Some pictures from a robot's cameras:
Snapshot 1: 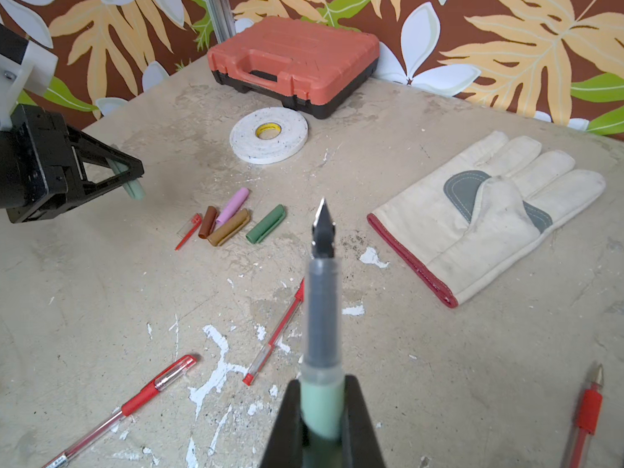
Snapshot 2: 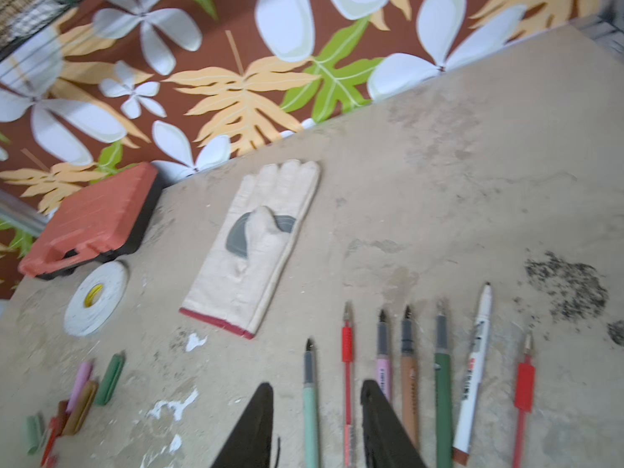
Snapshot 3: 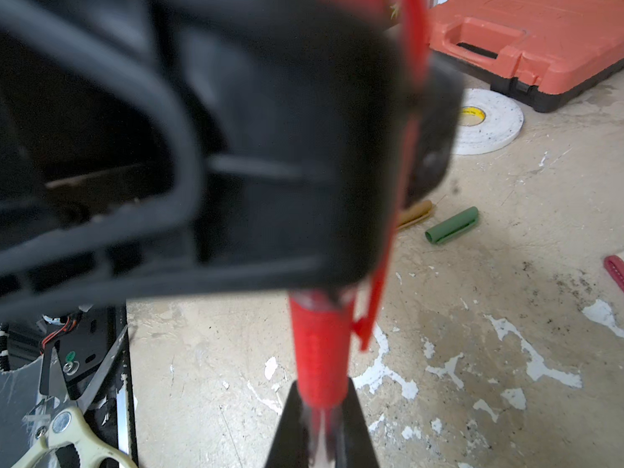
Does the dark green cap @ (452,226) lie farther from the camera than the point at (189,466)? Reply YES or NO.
YES
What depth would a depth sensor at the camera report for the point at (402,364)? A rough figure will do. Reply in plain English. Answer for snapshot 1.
Looks like 24 cm.
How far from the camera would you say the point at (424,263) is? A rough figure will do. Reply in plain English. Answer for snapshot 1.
It's 29 cm away.
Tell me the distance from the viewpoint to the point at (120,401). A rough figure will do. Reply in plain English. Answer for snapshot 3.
That's 26 cm.
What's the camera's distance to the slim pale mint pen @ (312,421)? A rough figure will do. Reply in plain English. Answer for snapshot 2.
That's 24 cm.
